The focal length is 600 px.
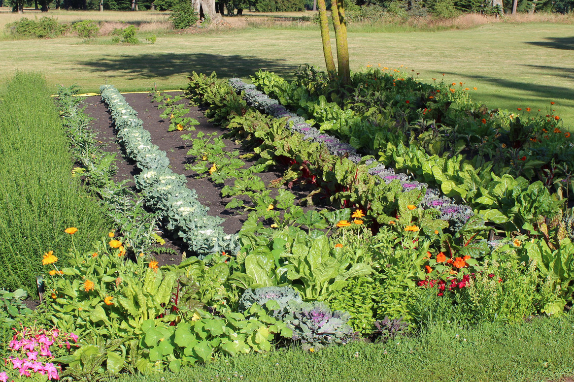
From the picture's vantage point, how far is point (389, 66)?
16083 mm

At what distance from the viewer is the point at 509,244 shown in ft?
11.6

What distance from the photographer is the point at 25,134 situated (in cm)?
595

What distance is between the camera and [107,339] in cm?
290

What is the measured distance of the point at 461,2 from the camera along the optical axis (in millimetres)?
38982

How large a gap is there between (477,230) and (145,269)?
2.03 metres

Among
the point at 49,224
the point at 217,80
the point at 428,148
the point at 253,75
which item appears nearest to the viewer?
the point at 49,224

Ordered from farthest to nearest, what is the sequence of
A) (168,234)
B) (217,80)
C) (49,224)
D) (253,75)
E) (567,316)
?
(253,75) → (217,80) → (168,234) → (49,224) → (567,316)

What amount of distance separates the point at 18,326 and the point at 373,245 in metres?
1.90

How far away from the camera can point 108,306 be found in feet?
9.65

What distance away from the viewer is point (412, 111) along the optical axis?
24.1 ft

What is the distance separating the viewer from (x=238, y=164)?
6.04m

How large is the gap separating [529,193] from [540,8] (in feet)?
184

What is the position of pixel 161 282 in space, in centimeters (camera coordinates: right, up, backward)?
(-62, -45, -295)

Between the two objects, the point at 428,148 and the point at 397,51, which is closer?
the point at 428,148

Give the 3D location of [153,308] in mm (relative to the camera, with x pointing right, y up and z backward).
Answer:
(-643, -568, -2898)

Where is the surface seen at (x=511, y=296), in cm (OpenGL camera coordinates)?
(112, -53, -304)

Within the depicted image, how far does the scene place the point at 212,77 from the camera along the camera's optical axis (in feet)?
33.4

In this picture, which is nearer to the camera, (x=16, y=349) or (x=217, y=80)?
(x=16, y=349)

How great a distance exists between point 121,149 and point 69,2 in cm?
7278

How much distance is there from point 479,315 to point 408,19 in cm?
3201

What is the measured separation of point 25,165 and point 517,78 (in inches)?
457
